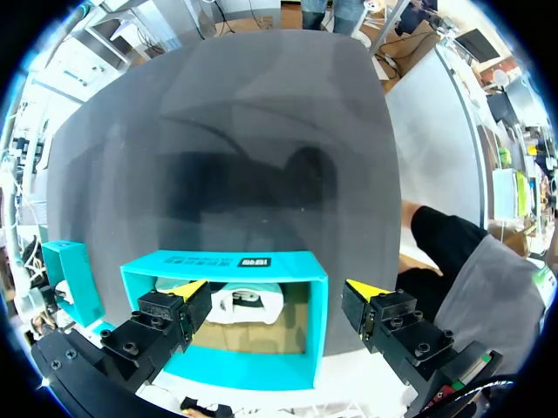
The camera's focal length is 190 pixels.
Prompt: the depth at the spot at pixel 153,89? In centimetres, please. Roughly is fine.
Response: 36cm

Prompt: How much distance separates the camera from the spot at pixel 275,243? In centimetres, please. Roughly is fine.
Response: 38cm

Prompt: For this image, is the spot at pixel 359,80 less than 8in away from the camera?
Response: nope

